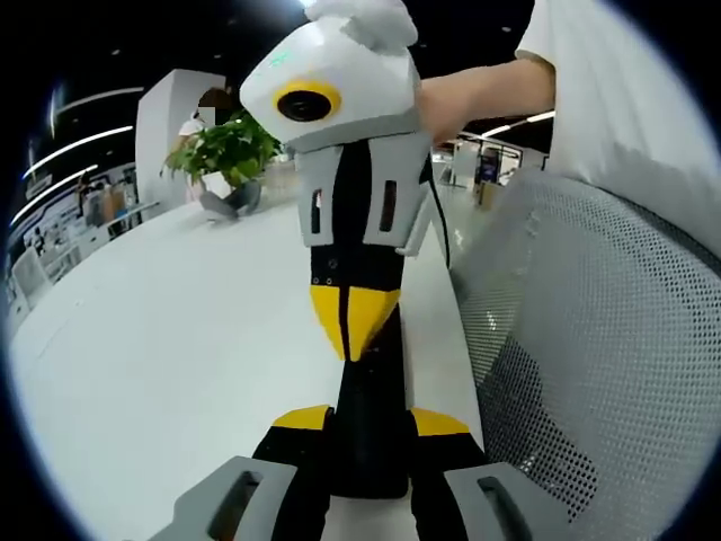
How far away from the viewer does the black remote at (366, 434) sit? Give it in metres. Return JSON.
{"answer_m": 0.090}
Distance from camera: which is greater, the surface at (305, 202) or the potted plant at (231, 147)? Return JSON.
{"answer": "potted plant at (231, 147)"}
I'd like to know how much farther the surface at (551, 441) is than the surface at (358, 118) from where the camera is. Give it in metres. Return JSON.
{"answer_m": 0.025}
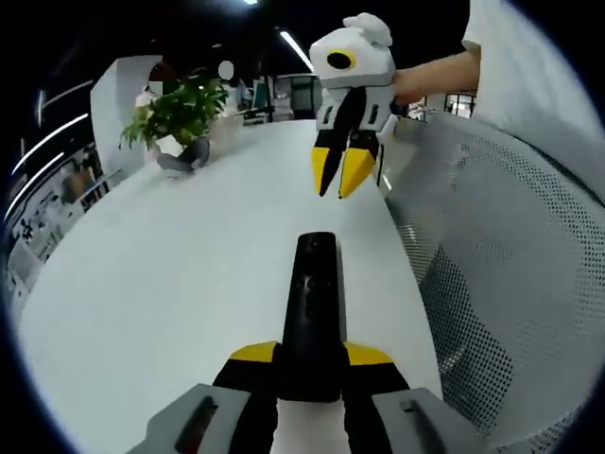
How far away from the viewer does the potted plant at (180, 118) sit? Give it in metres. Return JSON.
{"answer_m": 0.389}
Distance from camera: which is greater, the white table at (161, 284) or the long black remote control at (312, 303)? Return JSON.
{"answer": "white table"}
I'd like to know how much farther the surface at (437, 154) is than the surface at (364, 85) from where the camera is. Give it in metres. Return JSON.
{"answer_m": 0.047}
